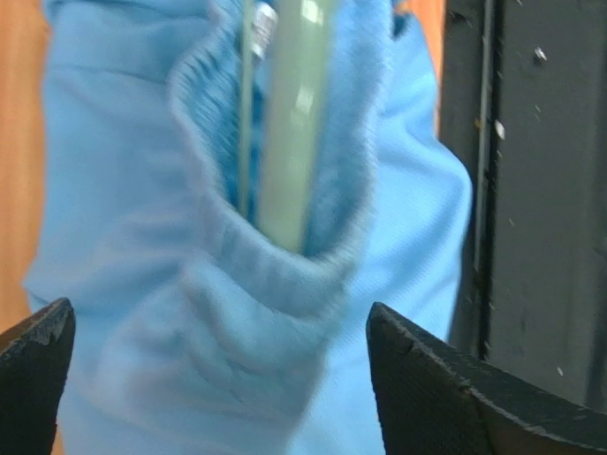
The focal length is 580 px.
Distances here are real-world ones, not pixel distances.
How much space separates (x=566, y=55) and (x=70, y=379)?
29.6 cm

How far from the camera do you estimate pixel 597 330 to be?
1.035ft

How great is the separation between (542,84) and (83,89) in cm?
23.3

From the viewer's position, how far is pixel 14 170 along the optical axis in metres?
0.28

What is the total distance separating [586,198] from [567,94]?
0.06 metres

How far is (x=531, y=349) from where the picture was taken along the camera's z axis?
1.027ft

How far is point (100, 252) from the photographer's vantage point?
0.25 meters

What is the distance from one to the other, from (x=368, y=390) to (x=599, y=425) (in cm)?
20.7

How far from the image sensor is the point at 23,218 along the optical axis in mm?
284

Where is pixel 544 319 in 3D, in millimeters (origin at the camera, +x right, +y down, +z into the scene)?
(123, 48, 314)

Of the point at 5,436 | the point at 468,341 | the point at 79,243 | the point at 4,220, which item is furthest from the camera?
the point at 468,341

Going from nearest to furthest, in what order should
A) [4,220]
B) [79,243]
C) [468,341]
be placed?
[79,243], [4,220], [468,341]

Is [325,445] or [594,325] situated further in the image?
[594,325]

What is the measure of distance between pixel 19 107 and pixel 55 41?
4.9 centimetres

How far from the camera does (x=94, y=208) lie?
26.5 cm

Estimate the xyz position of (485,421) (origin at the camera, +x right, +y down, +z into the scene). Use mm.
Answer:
(26, 29, 88)

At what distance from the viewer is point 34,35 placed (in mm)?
288

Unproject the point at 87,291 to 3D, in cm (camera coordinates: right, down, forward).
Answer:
(-9.6, 2.8, 24.5)

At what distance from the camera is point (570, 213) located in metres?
0.32

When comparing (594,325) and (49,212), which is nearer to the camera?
(49,212)

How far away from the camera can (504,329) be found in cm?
31.3

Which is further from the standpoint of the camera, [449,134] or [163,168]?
[449,134]

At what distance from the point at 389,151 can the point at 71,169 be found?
15.4cm
